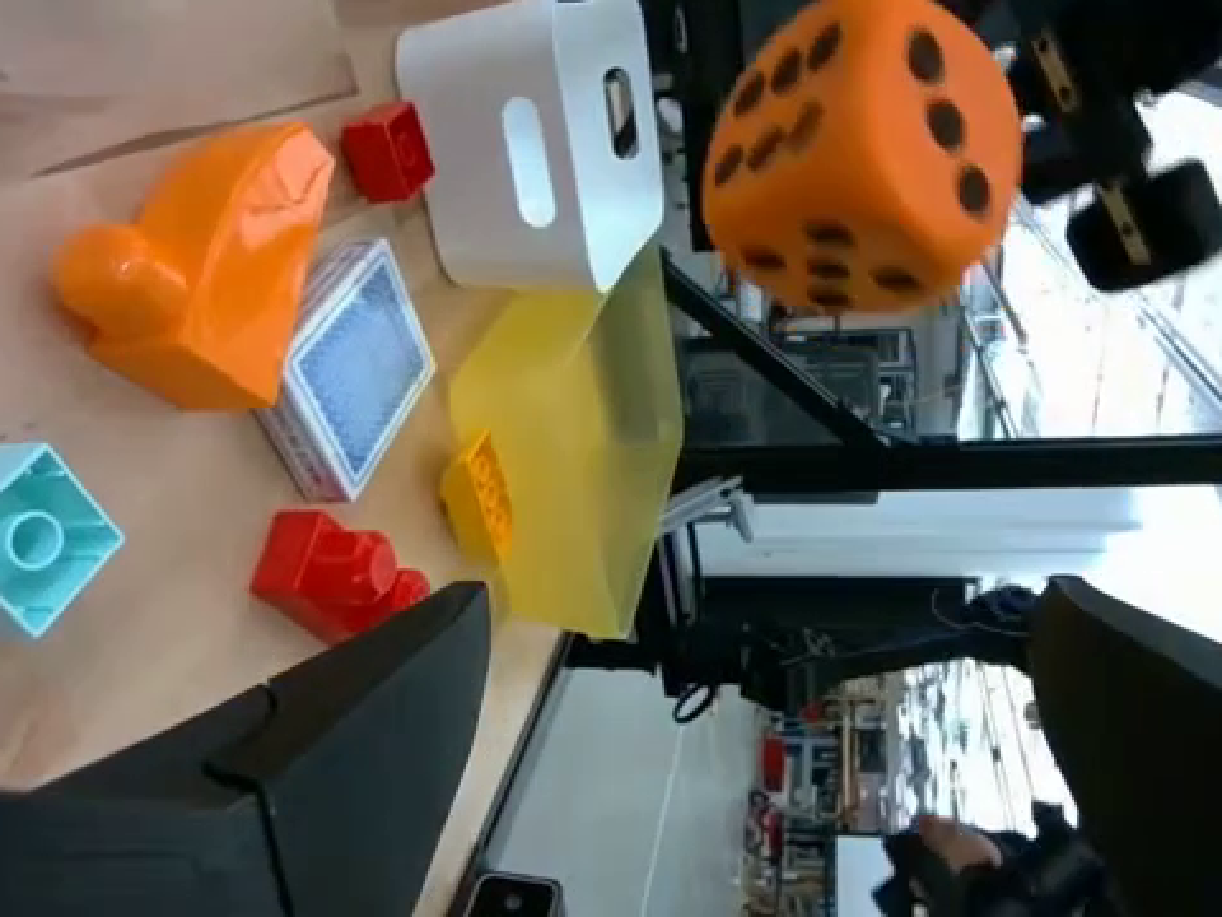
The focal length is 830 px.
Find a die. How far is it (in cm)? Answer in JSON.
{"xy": [869, 141], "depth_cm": 23.5}
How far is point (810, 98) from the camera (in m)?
0.249
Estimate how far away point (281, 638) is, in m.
0.296
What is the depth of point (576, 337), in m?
0.434
